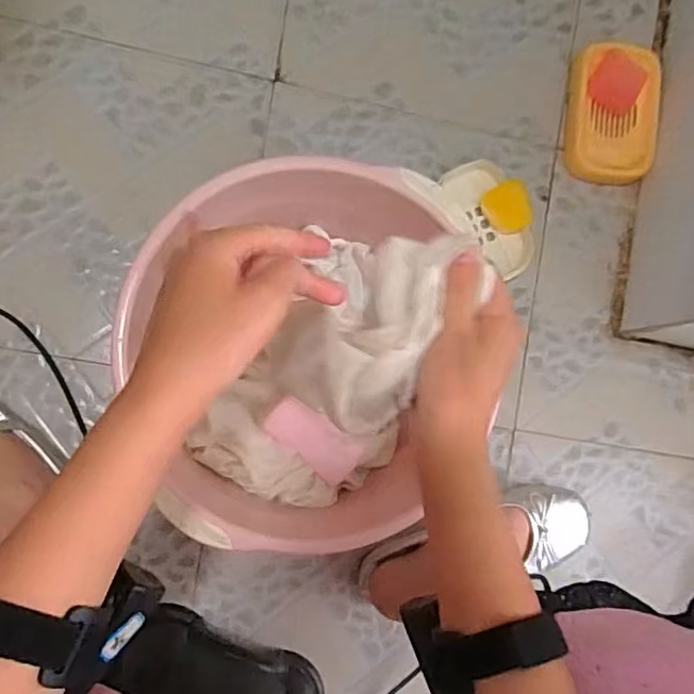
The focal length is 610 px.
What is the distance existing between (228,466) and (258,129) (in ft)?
1.074

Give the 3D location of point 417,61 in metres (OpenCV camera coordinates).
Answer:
(0.067, -0.278, 0.652)

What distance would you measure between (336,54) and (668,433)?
1.713 feet

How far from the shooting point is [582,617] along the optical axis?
1.351 feet

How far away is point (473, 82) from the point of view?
26.51 inches

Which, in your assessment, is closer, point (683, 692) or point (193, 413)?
point (193, 413)

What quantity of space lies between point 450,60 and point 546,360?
0.321 metres

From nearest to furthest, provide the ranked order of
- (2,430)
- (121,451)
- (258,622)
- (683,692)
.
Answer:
(121,451), (683,692), (2,430), (258,622)

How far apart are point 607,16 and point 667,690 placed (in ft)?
2.118

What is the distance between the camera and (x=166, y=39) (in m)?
0.607

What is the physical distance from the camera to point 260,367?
1.742 feet

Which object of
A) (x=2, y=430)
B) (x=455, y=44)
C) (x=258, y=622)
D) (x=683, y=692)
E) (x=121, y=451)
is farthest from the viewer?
(x=455, y=44)

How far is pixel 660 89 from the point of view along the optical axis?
2.210 ft

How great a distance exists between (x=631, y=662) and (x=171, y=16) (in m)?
0.653

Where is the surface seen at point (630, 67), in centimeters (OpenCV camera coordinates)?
(28.1, -27.4, 67.3)

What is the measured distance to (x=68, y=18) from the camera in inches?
23.20

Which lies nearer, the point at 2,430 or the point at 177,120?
the point at 2,430

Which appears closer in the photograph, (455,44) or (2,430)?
(2,430)

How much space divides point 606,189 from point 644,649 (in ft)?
1.570

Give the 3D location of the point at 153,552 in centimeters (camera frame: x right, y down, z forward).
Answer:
(-18.7, 19.9, 55.8)

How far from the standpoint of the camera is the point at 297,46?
637 mm

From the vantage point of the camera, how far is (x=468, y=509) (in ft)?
1.060

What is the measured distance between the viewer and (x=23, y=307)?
1.841 ft
